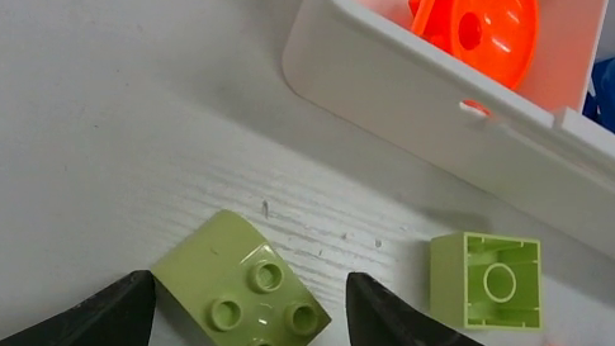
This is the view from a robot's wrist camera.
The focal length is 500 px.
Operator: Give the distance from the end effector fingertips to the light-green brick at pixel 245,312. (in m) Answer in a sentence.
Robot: Measured from the fingertips, the light-green brick at pixel 245,312 is 0.012 m away.
